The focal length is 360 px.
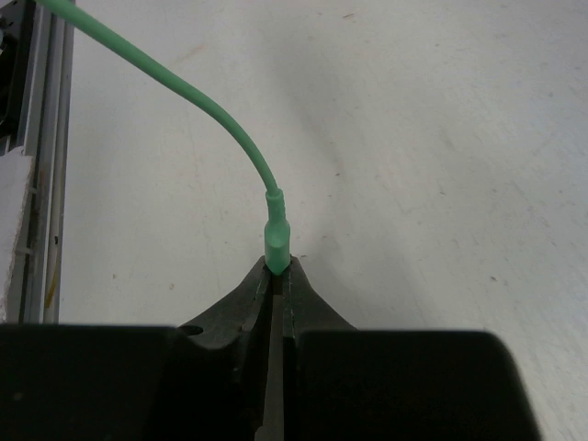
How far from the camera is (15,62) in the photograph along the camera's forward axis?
1.053ft

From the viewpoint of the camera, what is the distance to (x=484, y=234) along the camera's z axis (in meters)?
0.134

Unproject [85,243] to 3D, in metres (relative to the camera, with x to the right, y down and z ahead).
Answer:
(-0.119, 0.010, 0.204)

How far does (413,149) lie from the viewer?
0.158 m

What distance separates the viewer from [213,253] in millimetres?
171

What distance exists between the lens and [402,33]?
18.6 centimetres

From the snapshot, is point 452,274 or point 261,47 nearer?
point 452,274

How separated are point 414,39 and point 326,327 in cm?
16.5

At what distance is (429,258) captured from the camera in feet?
0.449

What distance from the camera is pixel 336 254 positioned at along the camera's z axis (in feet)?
0.493

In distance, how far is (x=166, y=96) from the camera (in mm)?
233

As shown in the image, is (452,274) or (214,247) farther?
(214,247)

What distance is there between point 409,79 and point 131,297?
0.567 feet

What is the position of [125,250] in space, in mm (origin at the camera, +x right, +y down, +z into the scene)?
(-90, 13, 191)

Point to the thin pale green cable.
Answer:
[211, 106]

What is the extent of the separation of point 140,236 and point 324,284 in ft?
0.349

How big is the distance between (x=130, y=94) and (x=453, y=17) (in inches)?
8.14
